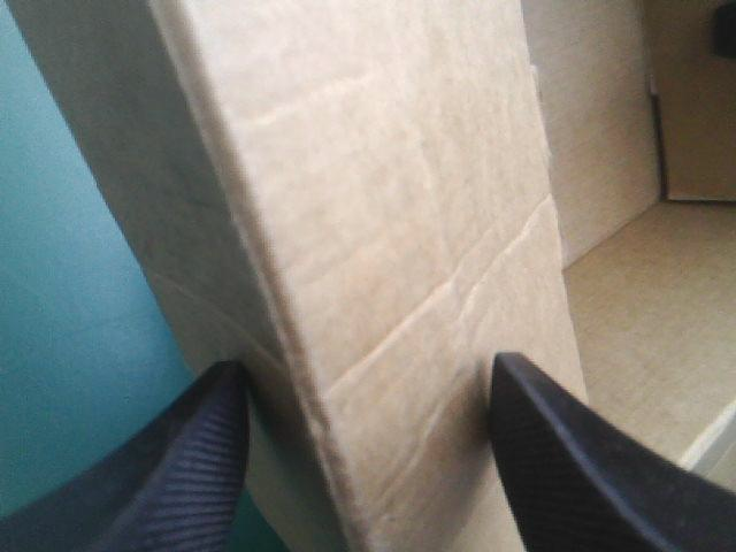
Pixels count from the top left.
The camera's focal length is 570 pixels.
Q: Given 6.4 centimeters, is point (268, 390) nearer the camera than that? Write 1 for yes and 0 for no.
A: 0
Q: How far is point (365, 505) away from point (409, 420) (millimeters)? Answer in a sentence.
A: Between point (365, 505) and point (409, 420), the distance is 17 millimeters.
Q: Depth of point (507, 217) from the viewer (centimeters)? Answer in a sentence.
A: Point (507, 217) lies at roughly 14.6 centimeters from the camera.
